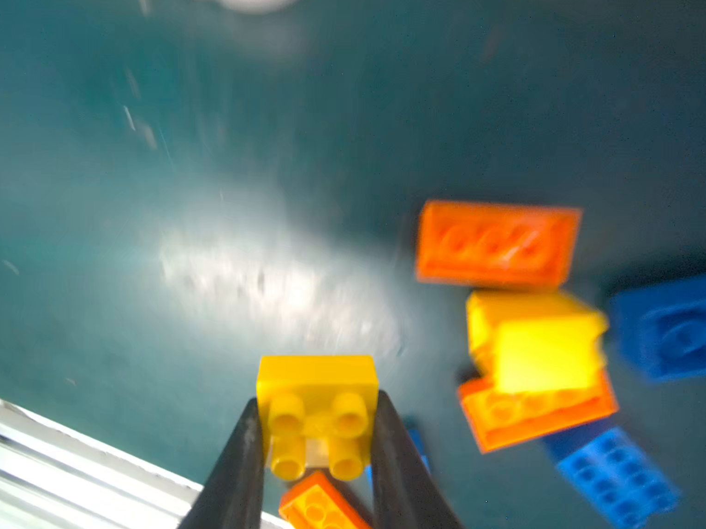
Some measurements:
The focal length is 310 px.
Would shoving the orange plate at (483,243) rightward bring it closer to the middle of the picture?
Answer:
No
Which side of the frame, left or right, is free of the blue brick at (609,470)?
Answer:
Left
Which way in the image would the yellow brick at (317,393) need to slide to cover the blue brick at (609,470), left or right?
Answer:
Right
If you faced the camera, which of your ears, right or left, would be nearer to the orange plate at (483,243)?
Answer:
Left
